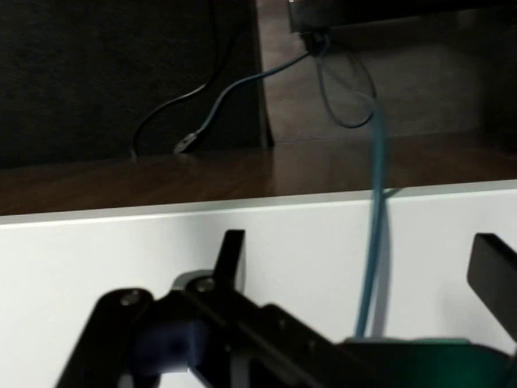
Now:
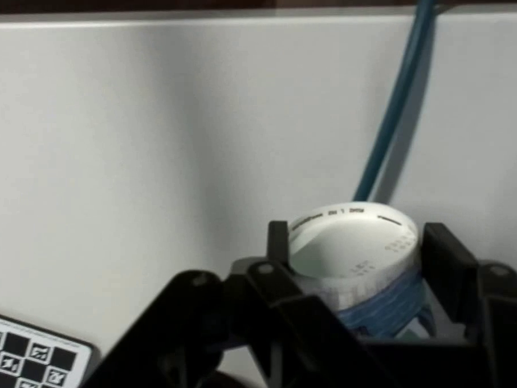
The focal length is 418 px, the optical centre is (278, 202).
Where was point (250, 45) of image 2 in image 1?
[262, 224]
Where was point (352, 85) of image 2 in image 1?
[338, 247]
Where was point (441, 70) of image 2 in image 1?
[400, 233]
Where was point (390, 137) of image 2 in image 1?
[370, 283]
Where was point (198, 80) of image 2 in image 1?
hidden
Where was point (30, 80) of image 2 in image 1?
[100, 257]
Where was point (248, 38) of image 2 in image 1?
[261, 219]
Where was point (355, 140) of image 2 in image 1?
[345, 287]
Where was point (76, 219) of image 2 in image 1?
hidden
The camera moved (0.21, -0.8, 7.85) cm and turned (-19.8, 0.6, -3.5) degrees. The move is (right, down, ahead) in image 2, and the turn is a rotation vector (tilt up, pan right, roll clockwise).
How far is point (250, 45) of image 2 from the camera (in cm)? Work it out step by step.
Same point in image 1: (262, 224)
Lens distortion: small
Without the rotation = (262, 224) rotated by (19.8, -0.6, 3.5) degrees = (260, 75)
Parallax in y = 75 - 45 = 30 px
Pixels from centre = 75 - 202 = -127 px
Depth = (focal length * move down - pixels from centre * move ahead) / parallax = (418 * (-0.8) - (-127) * 7.85) / 30 = (-334.4 - (-996.95)) / 30 = 662.55 / 30 = 22.1 cm
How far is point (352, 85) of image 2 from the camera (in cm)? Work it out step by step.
Same point in image 1: (338, 247)
Lens distortion: small
Without the rotation = (338, 247) rotated by (19.8, -0.6, 3.5) degrees = (336, 104)
Parallax in y = 104 - 85 = 19 px
Pixels from centre = 104 - 202 = -98 px
Depth = (focal length * move down - pixels from centre * move ahead) / parallax = (418 * (-0.8) - (-98) * 7.85) / 19 = (-334.4 - (-769.3)) / 19 = 434.9 / 19 = 22.9 cm
